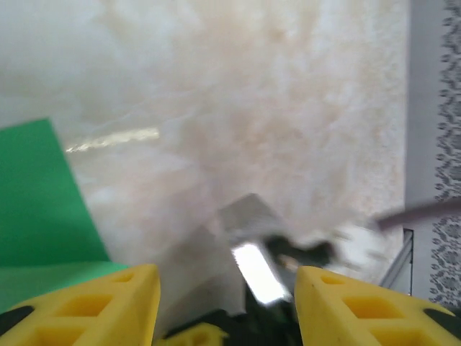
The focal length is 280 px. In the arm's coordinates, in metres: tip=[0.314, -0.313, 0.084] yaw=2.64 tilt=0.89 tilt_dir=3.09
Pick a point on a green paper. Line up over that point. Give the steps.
Green paper: at (47, 227)
Spot straight below the gripper: (124, 233)
Gap right in the image ≈ -0.033 m
Gap up in the image ≈ 0.010 m
Image right, in the arm's axes = (cos(yaw), sin(yaw)) = (cos(2.64), sin(2.64)) = (-0.877, 0.481)
Image up, in the arm's axes = (-sin(yaw), cos(yaw)) = (-0.481, -0.877)
Move = gap right × image right + gap up × image up = -0.033 × (-0.877, 0.481) + 0.010 × (-0.481, -0.877) = (0.024, -0.025) m
New position = tip + move = (0.314, -0.313) + (0.024, -0.025) = (0.338, -0.338) m
Length of the move = √(0.024² + (-0.025)²) = 0.035 m
Lined up before moving (within 0.02 m)? 0.035 ≥ 0.02, so no
